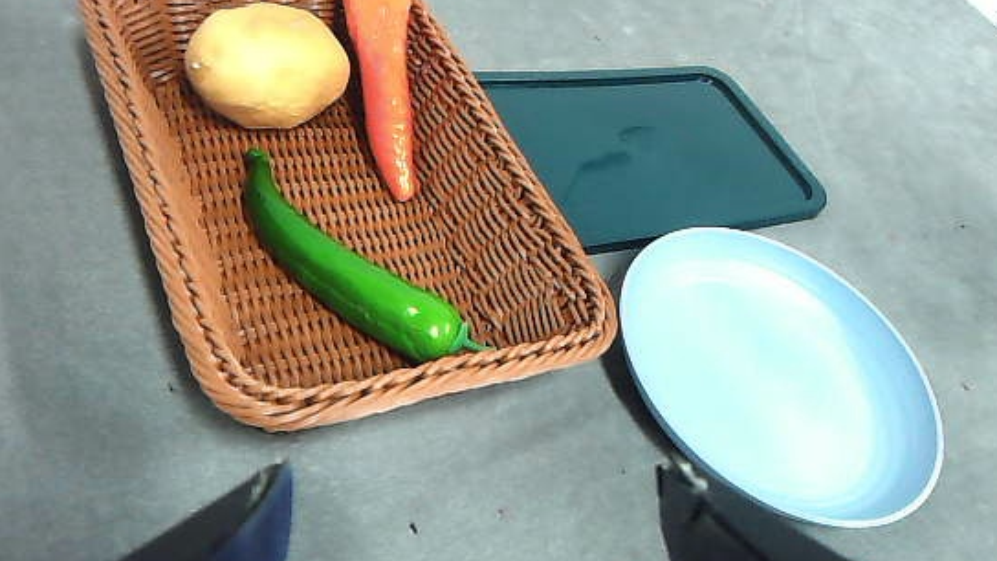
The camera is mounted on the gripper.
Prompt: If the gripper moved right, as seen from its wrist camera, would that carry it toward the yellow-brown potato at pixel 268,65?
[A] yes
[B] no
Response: B

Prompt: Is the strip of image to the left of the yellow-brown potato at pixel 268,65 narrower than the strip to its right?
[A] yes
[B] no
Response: A

